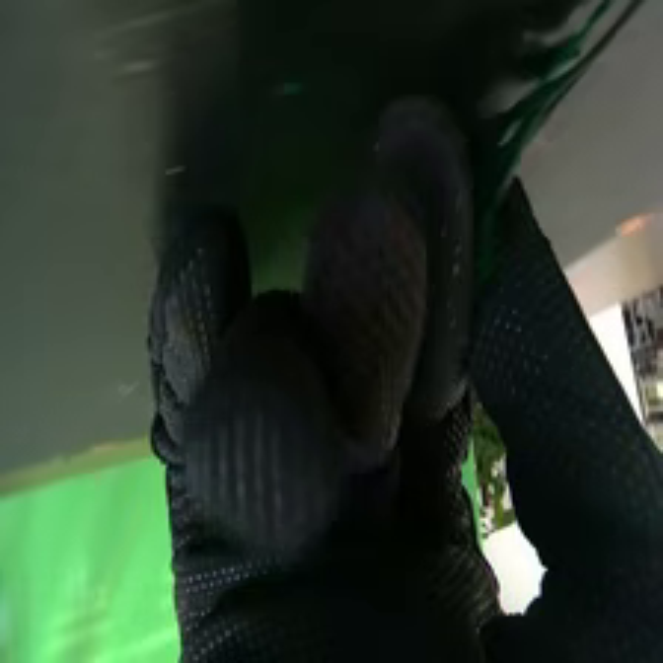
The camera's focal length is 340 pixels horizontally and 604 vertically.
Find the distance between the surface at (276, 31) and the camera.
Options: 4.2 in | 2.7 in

2.7 in

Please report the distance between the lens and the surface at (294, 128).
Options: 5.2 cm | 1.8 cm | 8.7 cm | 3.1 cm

8.7 cm

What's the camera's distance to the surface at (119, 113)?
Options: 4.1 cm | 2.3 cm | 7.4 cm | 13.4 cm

7.4 cm

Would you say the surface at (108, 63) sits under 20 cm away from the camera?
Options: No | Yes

Yes

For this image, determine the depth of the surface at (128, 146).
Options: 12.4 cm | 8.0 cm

8.0 cm

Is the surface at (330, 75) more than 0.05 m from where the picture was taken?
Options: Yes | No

Yes

